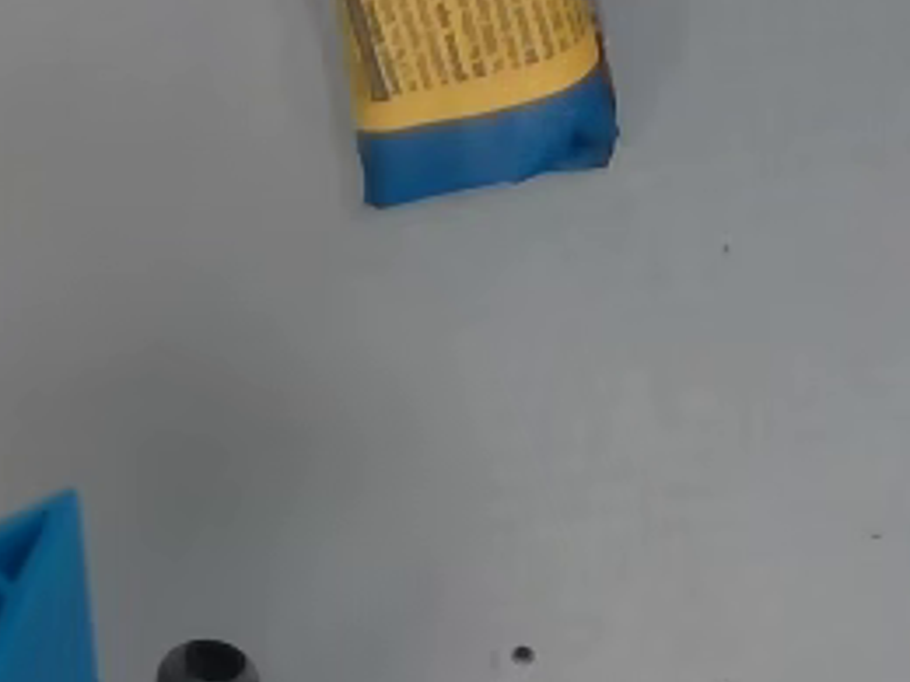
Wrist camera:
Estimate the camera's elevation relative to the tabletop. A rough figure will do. It's 13 in up.
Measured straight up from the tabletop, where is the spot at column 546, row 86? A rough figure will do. Its height is 1 in.
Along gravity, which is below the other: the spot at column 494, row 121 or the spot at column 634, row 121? It's the spot at column 634, row 121.
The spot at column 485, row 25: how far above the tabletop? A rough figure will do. Its height is 1 in.
